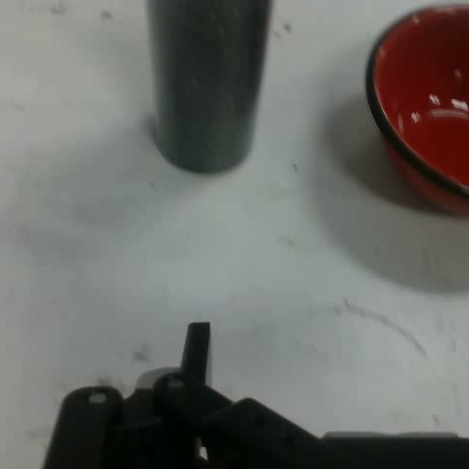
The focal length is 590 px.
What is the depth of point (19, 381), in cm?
30.1
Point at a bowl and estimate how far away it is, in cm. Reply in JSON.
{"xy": [465, 107], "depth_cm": 40.6}
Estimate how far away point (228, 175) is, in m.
0.372
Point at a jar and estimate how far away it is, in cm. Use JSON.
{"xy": [209, 82], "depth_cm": 30.3}
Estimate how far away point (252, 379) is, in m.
0.312
